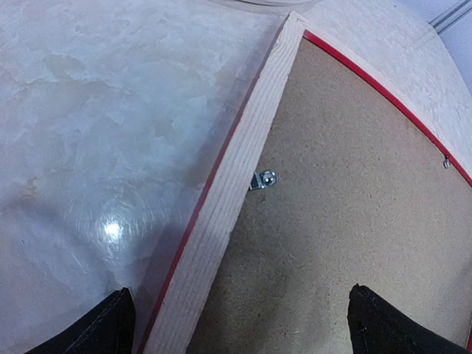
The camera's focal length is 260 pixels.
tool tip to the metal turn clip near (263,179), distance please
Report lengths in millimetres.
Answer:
61
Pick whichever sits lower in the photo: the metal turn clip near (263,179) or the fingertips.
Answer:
the fingertips
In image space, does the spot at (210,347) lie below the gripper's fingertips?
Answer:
yes
